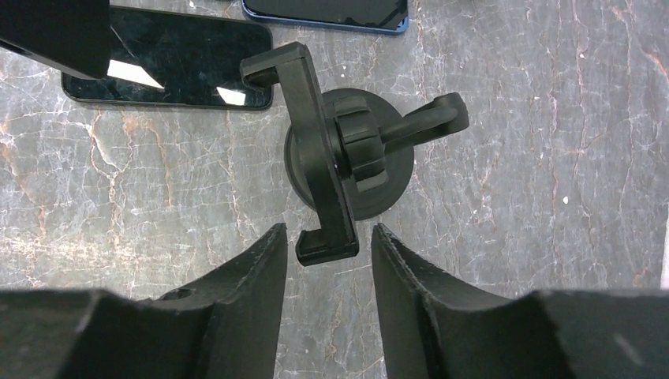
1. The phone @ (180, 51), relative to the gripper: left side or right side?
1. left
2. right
1
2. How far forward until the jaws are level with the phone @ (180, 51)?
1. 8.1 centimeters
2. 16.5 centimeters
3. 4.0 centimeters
2
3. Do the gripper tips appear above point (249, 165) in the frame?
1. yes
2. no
2
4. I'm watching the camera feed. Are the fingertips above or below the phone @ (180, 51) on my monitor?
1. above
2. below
2
